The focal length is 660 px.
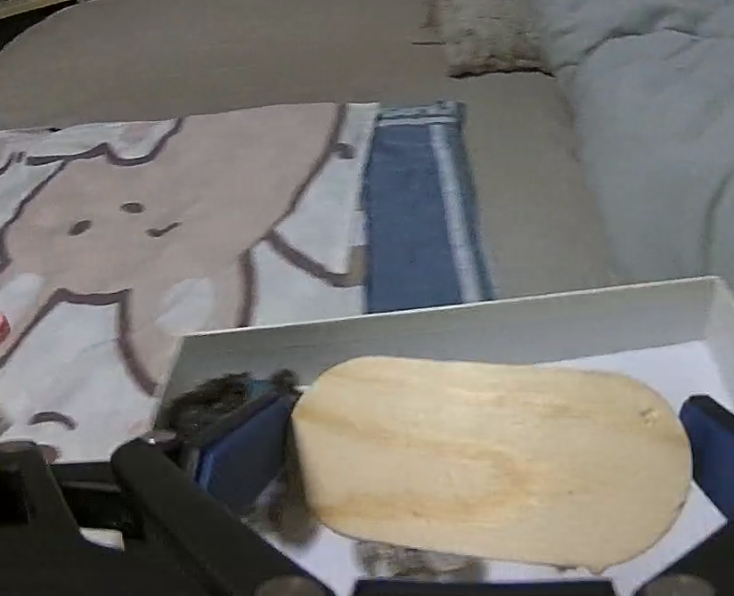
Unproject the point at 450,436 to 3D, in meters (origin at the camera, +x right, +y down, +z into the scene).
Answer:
(0.015, 0.026, 0.120)

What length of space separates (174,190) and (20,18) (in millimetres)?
933

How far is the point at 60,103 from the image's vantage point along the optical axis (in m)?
0.774

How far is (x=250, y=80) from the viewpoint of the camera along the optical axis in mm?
757

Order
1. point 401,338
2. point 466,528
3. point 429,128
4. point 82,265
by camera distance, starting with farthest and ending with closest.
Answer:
point 429,128 > point 82,265 > point 401,338 > point 466,528

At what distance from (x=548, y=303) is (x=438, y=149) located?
249mm

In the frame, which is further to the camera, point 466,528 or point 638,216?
point 638,216

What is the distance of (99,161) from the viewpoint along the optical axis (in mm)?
629

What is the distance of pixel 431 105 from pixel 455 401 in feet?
1.934

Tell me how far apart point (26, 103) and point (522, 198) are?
0.678 m

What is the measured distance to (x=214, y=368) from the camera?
1.265 ft

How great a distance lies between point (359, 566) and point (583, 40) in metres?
0.470

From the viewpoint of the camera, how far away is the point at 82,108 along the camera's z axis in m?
0.754

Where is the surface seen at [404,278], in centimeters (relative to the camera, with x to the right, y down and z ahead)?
(2.6, -1.4, 45.8)

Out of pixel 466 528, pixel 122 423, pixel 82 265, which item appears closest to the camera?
pixel 466 528

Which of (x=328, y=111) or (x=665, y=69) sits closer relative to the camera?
(x=665, y=69)

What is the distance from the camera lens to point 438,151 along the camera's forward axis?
558mm

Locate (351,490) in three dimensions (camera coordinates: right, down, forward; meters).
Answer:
(-0.004, 0.037, 0.123)

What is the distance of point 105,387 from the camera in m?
0.424

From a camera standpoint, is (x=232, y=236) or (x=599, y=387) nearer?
(x=599, y=387)

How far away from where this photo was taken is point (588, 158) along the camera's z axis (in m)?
0.497

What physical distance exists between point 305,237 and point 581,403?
15.34 inches

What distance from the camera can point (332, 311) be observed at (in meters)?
0.435
